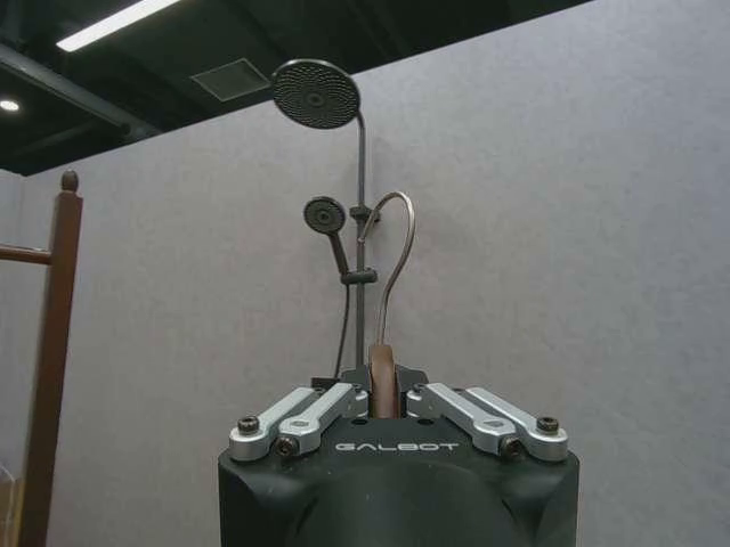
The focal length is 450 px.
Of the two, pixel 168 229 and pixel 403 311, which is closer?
pixel 403 311

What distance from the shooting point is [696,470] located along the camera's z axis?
3.052 ft

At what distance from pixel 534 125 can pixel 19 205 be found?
250.2 centimetres

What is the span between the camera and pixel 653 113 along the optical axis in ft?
3.53

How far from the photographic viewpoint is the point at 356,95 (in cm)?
107.4

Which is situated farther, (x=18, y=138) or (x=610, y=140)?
(x=18, y=138)

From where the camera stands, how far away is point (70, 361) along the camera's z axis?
1921 mm

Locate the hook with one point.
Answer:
[397,268]

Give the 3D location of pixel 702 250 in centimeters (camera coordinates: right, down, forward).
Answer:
(75.9, -5.9, 98.8)

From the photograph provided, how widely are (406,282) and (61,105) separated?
4.88 meters

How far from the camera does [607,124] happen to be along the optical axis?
1119 mm

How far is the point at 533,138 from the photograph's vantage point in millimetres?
1197

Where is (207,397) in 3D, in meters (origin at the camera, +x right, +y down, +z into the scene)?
(-0.537, 0.421, 1.557)

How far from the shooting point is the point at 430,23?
3.84m

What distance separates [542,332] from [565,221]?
28.6 centimetres

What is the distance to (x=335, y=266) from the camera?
4.620 ft

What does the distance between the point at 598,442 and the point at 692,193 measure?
611mm

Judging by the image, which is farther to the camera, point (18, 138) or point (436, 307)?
point (18, 138)
